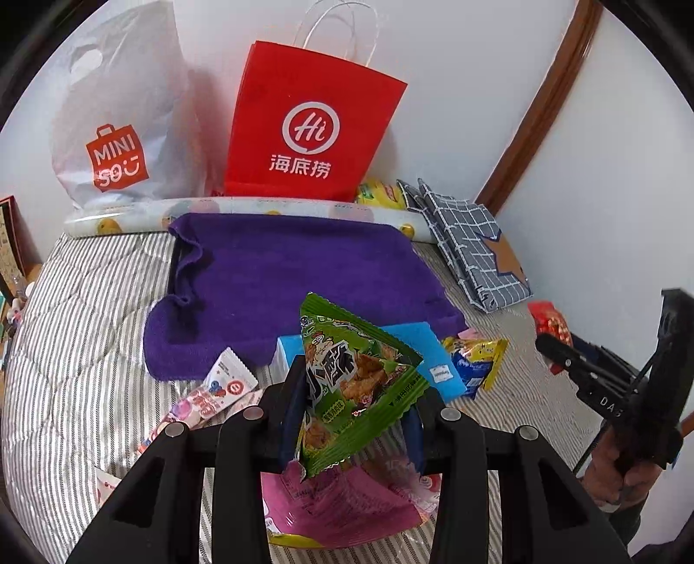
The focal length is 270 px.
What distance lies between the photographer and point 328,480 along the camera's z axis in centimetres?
13.0

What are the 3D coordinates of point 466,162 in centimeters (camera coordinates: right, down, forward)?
(30.3, -35.0, 59.9)

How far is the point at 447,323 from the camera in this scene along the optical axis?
315 mm

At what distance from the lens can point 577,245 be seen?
47.8cm

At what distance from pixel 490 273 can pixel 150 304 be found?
554 millimetres

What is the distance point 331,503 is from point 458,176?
28.92 inches

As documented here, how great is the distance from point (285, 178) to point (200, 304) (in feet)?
0.79

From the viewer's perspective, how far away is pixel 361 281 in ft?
1.19

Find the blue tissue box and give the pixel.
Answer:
(417, 347)

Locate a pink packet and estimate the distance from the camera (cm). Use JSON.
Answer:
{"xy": [343, 508], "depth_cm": 11.6}

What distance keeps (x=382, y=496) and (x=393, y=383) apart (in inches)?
4.25

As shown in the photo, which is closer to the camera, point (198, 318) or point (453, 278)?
point (198, 318)

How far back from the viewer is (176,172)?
0.28m

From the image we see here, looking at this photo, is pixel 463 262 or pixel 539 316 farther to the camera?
pixel 463 262

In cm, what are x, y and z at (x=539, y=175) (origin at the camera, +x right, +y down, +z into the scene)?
(51.3, -32.8, 54.3)

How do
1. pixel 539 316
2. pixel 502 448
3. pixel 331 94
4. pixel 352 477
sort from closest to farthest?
pixel 502 448, pixel 352 477, pixel 539 316, pixel 331 94

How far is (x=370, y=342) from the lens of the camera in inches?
3.92

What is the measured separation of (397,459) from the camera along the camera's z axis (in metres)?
0.20

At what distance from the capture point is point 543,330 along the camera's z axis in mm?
191
